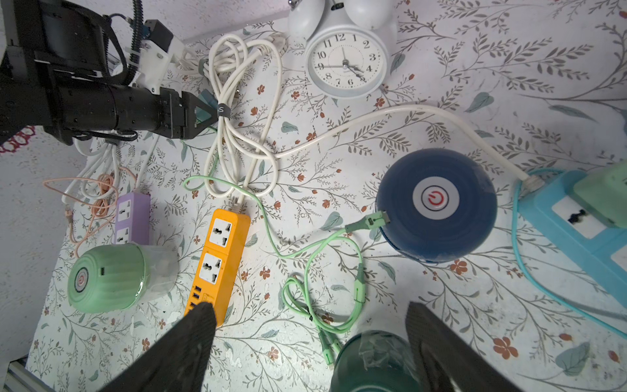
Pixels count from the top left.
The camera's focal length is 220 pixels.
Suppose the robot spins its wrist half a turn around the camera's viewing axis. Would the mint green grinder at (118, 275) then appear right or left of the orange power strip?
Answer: right
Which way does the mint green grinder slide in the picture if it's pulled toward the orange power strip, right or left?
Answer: right
